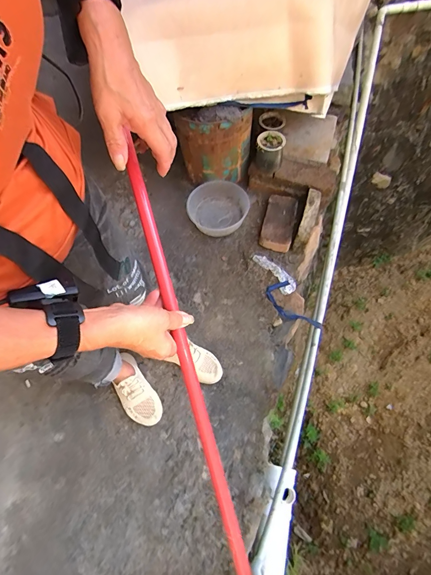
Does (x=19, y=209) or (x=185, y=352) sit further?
(x=185, y=352)

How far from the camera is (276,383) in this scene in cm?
108.8

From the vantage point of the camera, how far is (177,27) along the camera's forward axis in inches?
39.08

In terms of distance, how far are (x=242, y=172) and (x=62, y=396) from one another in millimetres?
1069

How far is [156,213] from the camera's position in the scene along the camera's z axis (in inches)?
54.20

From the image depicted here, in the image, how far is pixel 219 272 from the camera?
1254 millimetres

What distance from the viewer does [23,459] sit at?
3.324 ft

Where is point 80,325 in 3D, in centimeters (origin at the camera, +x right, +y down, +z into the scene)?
(-13.9, 3.8, 34.8)

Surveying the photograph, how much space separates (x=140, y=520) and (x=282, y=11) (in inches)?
59.89

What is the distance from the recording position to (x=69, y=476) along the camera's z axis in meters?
0.996

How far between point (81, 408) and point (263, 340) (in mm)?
620

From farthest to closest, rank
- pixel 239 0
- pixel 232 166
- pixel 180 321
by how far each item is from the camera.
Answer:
pixel 232 166, pixel 239 0, pixel 180 321

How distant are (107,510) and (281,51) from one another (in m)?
1.462

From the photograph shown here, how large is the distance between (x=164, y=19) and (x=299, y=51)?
43.6 centimetres

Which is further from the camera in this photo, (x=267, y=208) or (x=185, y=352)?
(x=267, y=208)

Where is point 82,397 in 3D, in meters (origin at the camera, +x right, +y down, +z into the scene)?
(-0.416, 0.344, 1.075)

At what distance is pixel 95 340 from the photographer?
356mm

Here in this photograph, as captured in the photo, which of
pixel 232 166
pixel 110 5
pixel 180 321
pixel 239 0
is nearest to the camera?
pixel 110 5

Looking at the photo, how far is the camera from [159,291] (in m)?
0.471

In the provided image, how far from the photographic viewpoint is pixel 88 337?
13.81 inches

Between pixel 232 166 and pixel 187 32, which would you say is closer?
pixel 187 32

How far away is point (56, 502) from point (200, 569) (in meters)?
0.429

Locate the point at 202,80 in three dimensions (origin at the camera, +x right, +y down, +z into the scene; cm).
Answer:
(-4.3, -67.5, 104.5)
